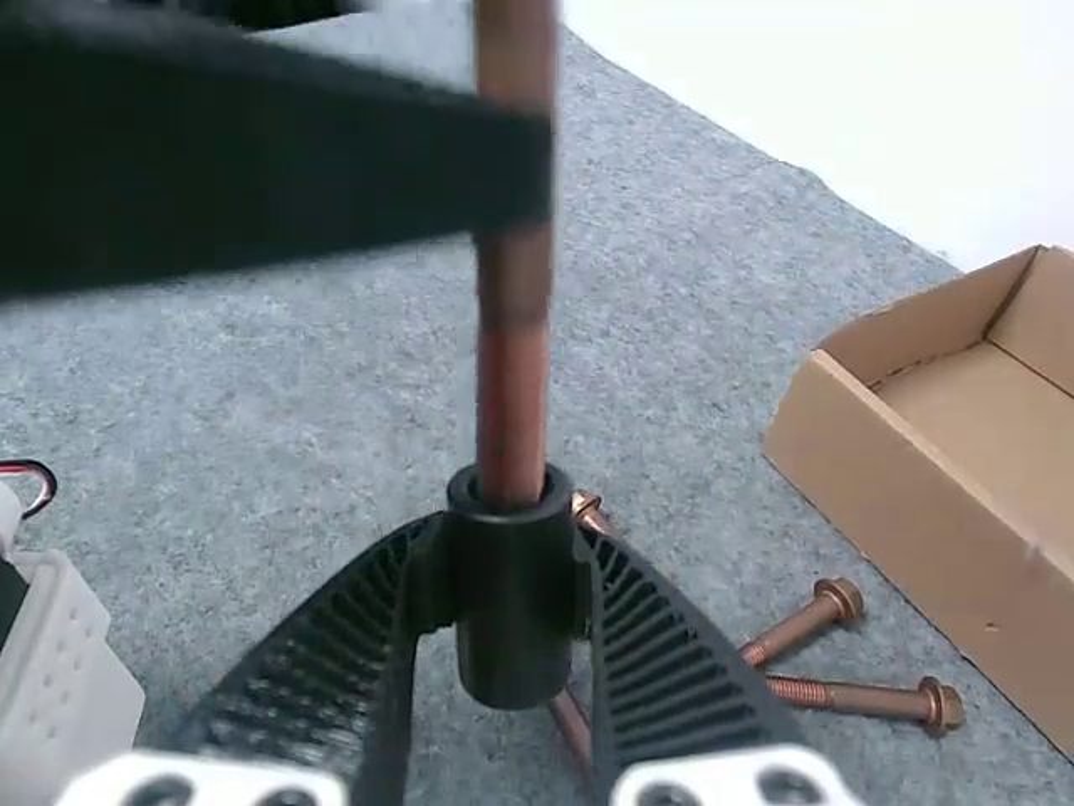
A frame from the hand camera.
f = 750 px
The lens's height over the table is 0.271m.
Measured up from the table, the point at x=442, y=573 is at 0.162m.
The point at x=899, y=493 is 0.044m above the table.
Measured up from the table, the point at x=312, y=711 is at 0.183m.
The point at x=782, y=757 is 0.194m above the table.
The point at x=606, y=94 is 0.000m above the table.
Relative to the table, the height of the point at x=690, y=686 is 0.183m.
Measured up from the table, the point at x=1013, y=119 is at 0.091m.
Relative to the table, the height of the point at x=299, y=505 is 0.000m.
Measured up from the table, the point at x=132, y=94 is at 0.237m.
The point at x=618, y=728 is 0.185m above the table.
